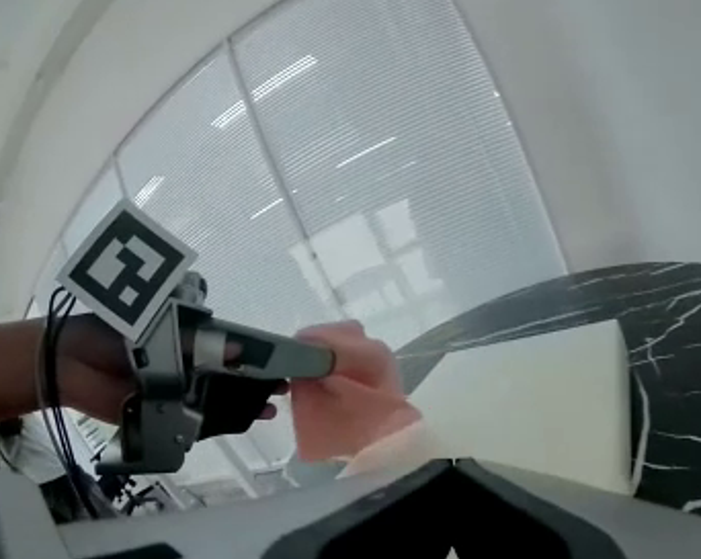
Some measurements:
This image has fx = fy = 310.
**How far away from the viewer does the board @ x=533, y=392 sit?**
Roughly 8.8 inches.

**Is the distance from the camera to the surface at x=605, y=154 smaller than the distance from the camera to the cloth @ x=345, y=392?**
No.

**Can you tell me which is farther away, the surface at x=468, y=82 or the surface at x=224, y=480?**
The surface at x=224, y=480.

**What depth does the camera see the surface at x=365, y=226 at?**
Roughly 57.1 inches.

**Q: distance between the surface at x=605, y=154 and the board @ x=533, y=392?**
Roughly 49.7 inches.

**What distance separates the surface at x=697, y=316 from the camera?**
Roughly 8.7 inches.

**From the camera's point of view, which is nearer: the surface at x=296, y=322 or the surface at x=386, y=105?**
The surface at x=386, y=105.

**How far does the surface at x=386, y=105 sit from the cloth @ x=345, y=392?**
Roughly 54.7 inches.

